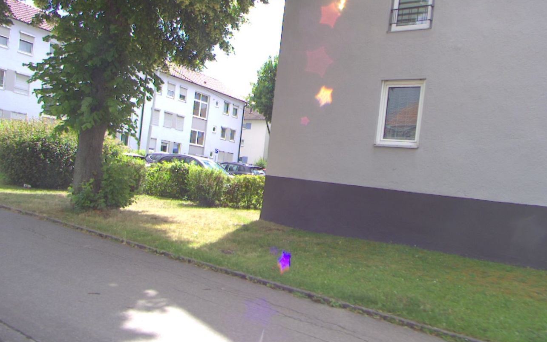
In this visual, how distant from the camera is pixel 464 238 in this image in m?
8.05

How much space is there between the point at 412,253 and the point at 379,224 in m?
1.37

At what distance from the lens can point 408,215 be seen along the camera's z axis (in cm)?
869

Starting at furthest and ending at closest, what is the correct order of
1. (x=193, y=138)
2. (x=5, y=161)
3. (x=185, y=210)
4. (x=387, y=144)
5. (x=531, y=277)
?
(x=193, y=138) → (x=5, y=161) → (x=185, y=210) → (x=387, y=144) → (x=531, y=277)

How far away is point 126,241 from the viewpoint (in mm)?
6981

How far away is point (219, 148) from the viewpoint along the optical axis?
45744 mm

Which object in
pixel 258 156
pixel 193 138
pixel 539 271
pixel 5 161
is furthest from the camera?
pixel 258 156

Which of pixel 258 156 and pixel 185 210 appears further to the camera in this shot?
pixel 258 156

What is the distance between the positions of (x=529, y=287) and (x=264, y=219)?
20.5 feet

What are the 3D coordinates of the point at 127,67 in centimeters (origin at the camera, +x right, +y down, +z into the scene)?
(-344, -234, 1017)

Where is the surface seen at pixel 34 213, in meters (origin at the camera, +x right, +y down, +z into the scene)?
(-4.83, 0.84, 8.65)

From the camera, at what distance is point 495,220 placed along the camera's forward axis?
7772mm

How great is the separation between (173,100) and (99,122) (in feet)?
105

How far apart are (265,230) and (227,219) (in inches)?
48.5

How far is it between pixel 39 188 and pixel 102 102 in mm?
5705

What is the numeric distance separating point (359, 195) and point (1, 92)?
27.9 m

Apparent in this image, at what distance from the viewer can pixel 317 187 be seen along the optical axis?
32.8ft

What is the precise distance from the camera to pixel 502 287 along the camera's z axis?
5.86m

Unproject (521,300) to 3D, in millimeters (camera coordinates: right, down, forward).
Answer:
(3208, 1616, 5274)

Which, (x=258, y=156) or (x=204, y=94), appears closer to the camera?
(x=204, y=94)

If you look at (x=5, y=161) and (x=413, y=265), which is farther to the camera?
(x=5, y=161)

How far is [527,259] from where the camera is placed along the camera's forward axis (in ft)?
24.3

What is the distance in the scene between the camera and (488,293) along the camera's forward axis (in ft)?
17.9
